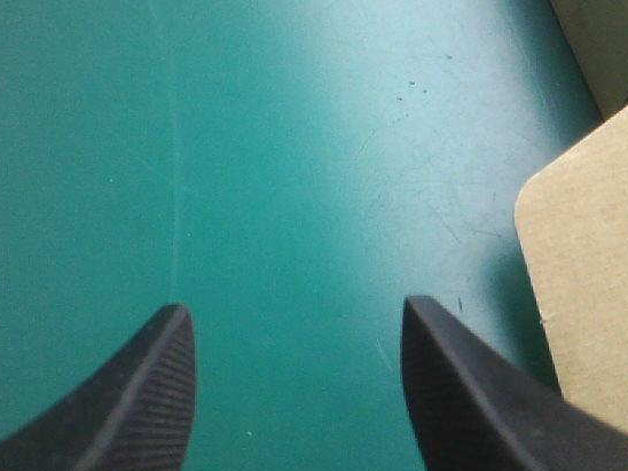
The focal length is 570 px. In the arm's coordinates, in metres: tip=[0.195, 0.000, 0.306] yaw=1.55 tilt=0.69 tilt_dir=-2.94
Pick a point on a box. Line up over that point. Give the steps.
Box: at (604, 276)
Spot straight below the gripper: (367, 359)
Gap right in the picture: about 0.106 m
Gap up in the picture: about 0.028 m
Picture right, in the arm's axes = (cos(yaw), sin(yaw)) = (cos(1.55), sin(1.55)) = (0.021, 1.000)
Picture up, in the arm's axes = (-sin(yaw), cos(yaw)) = (-1.000, 0.021)
Move = gap right * picture right + gap up * picture up = 0.106 * (0.021, 1.000) + 0.028 * (-1.000, 0.021) = (-0.026, 0.107) m
New position = tip + move = (0.195, 0.000) + (-0.026, 0.107) = (0.169, 0.107) m
Distance to move = sqrt((-0.026)^2 + 0.107^2) = 0.110 m
Lined up to begin with (within 0.02 m)? 0.110 >= 0.02, so no
